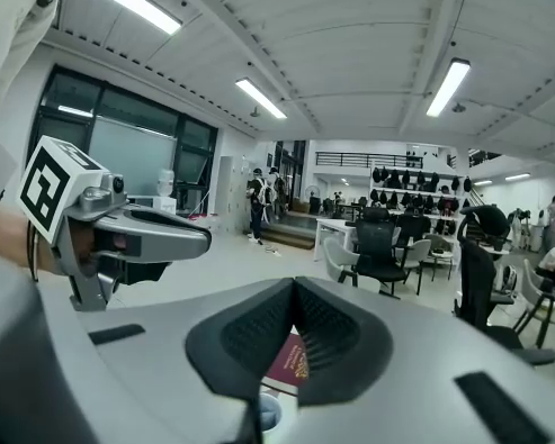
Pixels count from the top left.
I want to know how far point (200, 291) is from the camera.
1800 mm
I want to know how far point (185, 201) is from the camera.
3881 mm
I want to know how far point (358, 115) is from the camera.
2707 mm
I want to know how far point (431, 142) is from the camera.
2536 mm
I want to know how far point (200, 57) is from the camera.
1607 mm
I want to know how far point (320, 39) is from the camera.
1168 mm
